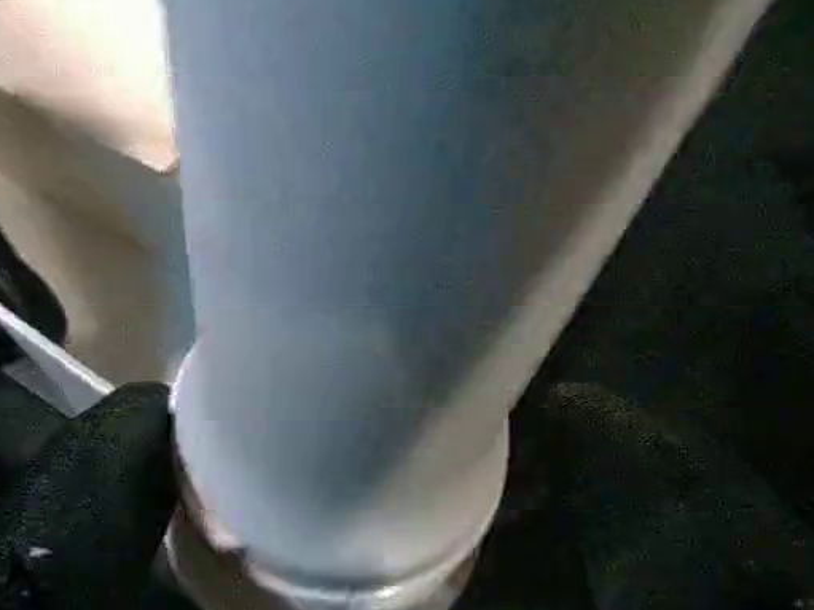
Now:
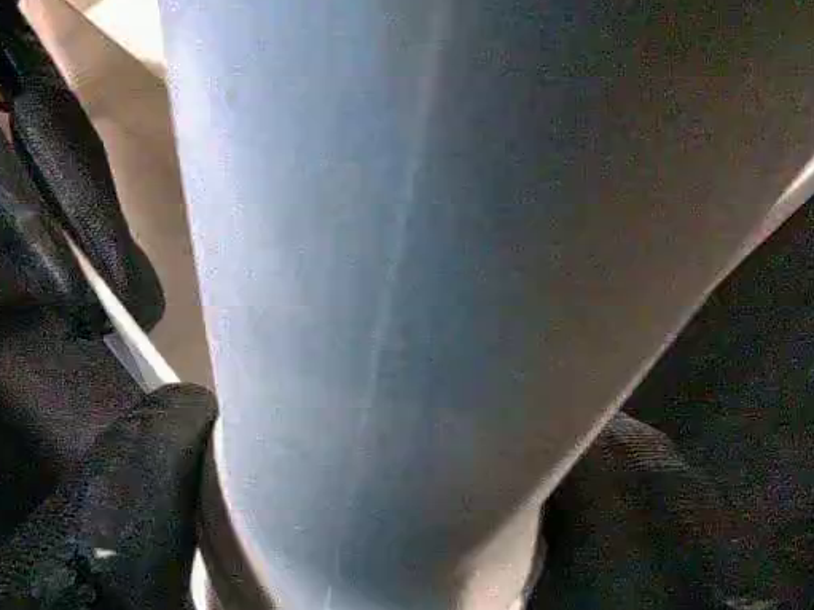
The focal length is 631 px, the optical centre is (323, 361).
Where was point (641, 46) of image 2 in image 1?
on the gripper
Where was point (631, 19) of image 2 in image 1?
on the gripper
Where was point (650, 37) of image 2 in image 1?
on the gripper
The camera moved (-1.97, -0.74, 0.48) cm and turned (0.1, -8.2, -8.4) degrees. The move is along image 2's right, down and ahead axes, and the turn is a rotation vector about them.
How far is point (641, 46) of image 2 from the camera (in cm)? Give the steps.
In image 1: it moves with the camera, so can't triangulate
Estimated depth ≈ 3.5 cm
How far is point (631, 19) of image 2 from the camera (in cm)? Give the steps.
In image 1: it moves with the camera, so can't triangulate
Estimated depth ≈ 3.4 cm
